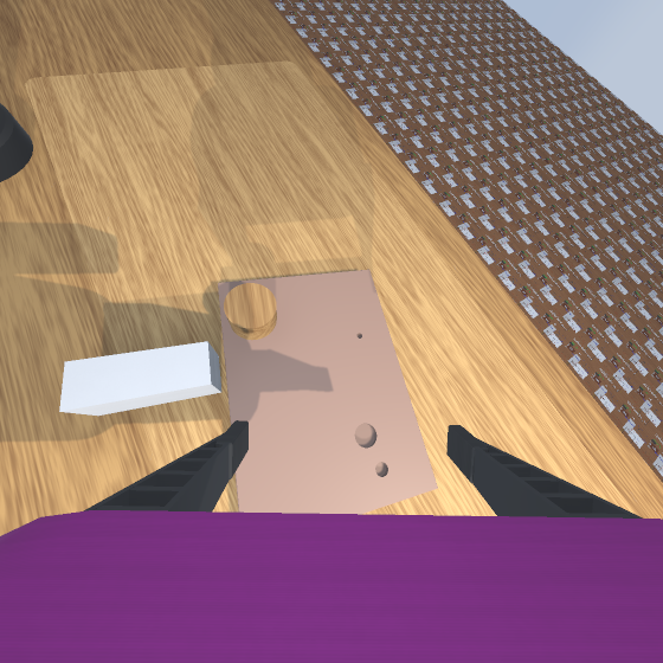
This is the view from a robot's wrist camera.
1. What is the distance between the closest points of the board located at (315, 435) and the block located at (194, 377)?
6 millimeters
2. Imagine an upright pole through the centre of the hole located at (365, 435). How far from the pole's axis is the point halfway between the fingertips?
29 millimeters
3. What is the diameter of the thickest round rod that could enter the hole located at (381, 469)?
9 millimeters
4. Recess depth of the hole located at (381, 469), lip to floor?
4 millimeters
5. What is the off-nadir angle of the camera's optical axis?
24°
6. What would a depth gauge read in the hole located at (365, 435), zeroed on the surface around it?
4 millimeters
